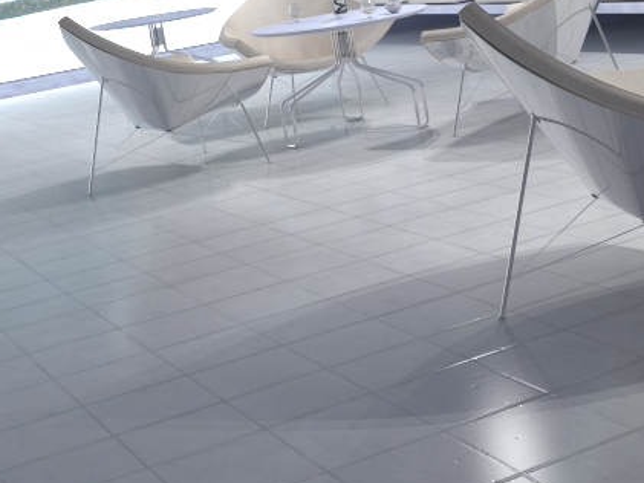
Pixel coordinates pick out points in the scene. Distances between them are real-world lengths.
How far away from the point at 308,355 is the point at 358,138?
9.76ft

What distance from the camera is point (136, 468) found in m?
2.72

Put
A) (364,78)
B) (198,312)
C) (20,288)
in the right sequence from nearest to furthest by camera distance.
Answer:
(198,312) → (20,288) → (364,78)

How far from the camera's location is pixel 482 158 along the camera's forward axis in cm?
520

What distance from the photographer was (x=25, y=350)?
365cm

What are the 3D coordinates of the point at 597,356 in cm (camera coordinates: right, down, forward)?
(59, 24, 290)

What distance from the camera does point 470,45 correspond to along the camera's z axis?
5517 mm

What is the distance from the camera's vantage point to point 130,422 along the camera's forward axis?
117 inches

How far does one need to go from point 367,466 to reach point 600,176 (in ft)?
3.14

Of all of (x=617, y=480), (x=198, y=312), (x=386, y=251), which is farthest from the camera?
(x=386, y=251)

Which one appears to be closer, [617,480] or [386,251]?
[617,480]

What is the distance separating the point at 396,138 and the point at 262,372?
291cm

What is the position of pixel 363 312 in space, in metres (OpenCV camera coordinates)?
(0.11, 0.18, 3.49)

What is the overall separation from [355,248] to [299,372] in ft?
3.53

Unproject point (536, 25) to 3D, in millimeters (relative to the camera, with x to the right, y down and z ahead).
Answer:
(868, -876, 5424)

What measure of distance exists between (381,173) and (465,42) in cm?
72

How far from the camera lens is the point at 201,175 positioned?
582 cm

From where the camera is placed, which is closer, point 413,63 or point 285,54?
point 285,54

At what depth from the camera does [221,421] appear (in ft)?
9.52

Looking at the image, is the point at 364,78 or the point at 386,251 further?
the point at 364,78

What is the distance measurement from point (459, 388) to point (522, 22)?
112 inches

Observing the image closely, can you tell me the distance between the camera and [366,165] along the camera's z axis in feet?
17.8

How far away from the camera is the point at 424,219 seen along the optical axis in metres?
4.37
